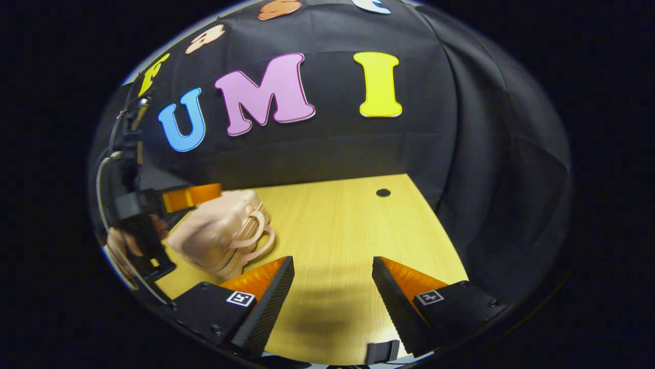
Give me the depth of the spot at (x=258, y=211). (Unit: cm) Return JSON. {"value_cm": 43.7}
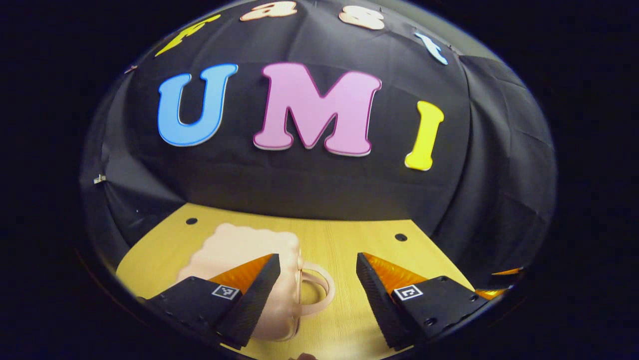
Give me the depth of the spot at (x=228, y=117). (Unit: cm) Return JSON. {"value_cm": 37.3}
